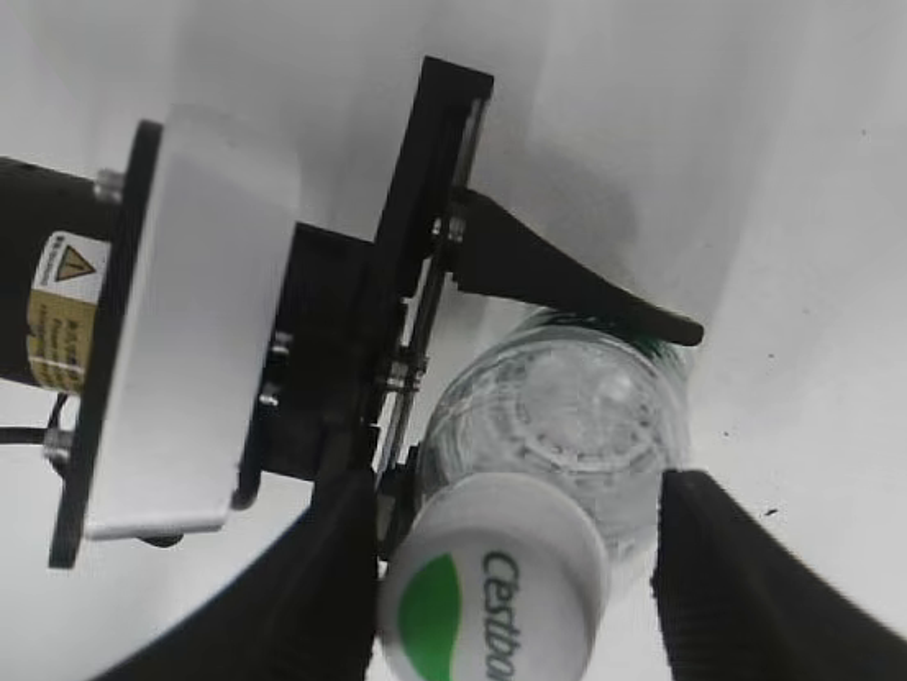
Input: How far is the cap at (x=510, y=630) from the end effector fingertips (cm)? Answer in a sentence.
Output: I'd put it at 2.0 centimetres.
